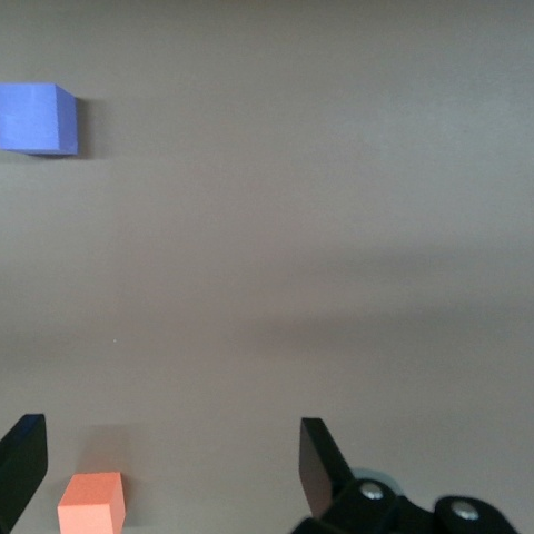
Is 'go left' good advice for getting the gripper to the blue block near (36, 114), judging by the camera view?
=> yes
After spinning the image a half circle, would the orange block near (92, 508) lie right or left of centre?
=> right
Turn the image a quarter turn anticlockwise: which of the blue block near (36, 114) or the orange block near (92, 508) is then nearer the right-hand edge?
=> the orange block
